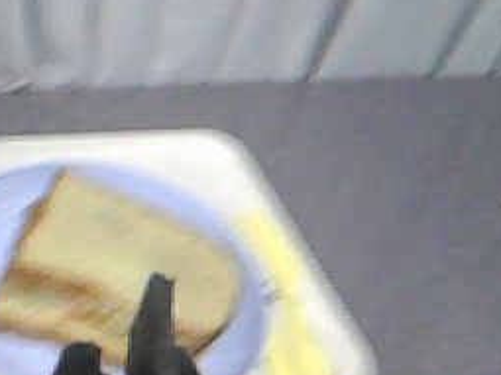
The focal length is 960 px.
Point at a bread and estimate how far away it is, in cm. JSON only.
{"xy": [91, 244], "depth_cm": 62.7}
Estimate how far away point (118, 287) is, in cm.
60.5
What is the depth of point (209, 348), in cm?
63.8
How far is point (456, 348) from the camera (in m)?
0.728
